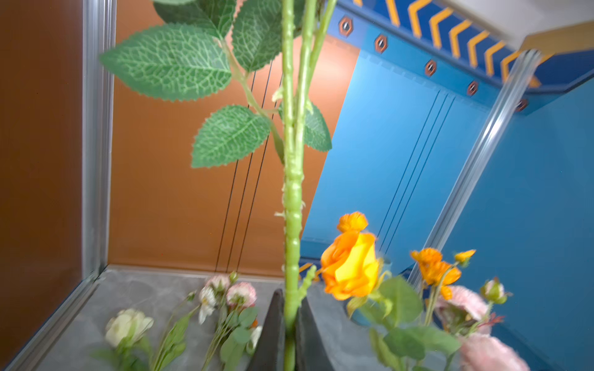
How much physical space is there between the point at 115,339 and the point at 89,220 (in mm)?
302

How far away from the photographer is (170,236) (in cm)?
65.3

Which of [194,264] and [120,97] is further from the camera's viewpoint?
[194,264]

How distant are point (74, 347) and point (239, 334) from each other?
0.326 m

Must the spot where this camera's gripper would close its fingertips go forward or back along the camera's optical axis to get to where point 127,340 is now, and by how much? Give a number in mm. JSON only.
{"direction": "forward", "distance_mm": 334}

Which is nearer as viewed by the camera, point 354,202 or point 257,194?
point 257,194

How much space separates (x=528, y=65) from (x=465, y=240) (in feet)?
1.961

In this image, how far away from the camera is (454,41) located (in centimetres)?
65.1

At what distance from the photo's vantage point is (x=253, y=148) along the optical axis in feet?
0.332

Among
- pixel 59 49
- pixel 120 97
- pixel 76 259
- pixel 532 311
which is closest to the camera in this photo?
pixel 59 49

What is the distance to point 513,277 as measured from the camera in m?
0.654

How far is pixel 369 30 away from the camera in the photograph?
58.8 centimetres

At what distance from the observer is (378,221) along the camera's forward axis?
2.688ft

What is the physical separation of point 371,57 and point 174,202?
2.324ft

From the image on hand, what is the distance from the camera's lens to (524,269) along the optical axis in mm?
634

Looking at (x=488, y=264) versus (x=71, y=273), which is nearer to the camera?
(x=71, y=273)

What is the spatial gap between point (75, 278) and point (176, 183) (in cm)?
34.1

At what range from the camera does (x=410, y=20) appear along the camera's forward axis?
0.601 meters

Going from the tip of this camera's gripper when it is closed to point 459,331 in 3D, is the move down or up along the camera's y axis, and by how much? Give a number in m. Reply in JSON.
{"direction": "down", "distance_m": 0.173}

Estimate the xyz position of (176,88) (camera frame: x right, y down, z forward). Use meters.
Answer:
(-0.047, -0.036, 0.087)

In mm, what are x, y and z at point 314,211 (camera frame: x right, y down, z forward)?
(89, 99, 741)

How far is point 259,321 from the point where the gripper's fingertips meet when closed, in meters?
0.590

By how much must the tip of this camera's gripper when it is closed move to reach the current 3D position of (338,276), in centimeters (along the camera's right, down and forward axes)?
(4.8, 3.5, 10.6)

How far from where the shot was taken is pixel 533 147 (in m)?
0.664

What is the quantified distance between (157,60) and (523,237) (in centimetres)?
98.8

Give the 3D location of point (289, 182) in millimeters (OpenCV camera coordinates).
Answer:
(0, 0, 80)

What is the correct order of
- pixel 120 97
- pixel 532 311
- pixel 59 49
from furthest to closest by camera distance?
1. pixel 532 311
2. pixel 120 97
3. pixel 59 49
